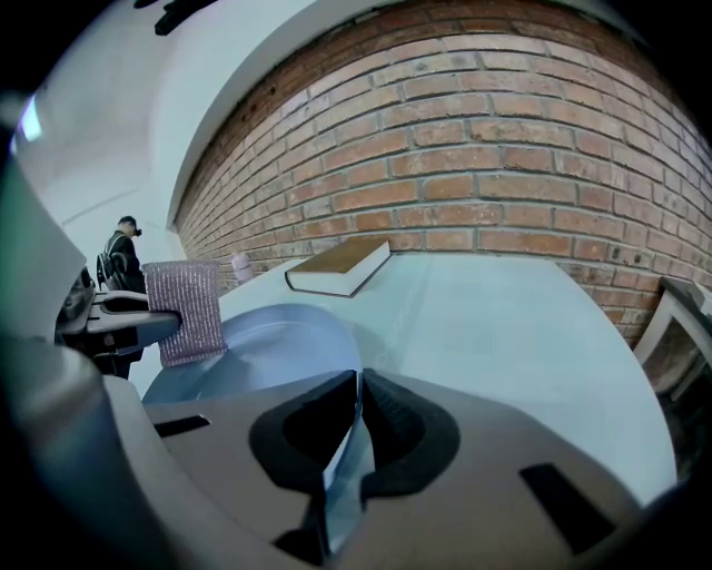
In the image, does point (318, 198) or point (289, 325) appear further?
point (318, 198)

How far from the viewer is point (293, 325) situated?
19.3cm

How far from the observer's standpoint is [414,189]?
34.1 cm

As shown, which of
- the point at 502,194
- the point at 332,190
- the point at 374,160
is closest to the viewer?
the point at 502,194

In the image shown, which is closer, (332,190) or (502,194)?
(502,194)

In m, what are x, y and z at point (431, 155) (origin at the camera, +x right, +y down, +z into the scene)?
(0.149, -0.276, 0.290)

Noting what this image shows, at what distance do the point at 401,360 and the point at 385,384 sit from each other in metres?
0.069

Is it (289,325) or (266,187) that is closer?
(289,325)

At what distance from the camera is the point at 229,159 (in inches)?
21.36

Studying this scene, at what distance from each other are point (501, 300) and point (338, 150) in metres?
0.478

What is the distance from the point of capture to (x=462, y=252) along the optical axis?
354 millimetres

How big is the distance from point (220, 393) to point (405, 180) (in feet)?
1.601

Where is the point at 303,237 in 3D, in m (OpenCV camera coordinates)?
(-0.201, -0.164, 0.552)

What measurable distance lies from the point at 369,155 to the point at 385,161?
0.143 feet

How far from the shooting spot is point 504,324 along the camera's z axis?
5.99 inches

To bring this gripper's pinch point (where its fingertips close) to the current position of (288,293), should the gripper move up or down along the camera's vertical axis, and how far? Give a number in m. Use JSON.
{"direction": "up", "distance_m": 0.036}

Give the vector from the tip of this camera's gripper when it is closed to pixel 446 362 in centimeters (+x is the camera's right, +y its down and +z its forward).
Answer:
(8.5, 1.8, 3.0)

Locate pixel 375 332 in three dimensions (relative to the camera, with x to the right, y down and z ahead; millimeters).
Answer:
(17, 55, 192)

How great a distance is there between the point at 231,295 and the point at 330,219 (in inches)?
13.94

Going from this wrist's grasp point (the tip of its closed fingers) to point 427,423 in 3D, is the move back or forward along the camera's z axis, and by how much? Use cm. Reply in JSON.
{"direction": "back", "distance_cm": 5.9}

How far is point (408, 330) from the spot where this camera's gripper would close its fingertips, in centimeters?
9.9

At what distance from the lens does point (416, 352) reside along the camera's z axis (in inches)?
6.11

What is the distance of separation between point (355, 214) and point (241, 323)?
1.207 feet

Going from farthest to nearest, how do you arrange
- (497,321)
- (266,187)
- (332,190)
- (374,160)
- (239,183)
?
(239,183) > (266,187) > (332,190) > (374,160) > (497,321)

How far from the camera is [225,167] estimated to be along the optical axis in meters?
0.577

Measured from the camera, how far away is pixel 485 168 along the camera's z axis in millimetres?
254

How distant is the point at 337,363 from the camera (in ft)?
0.480
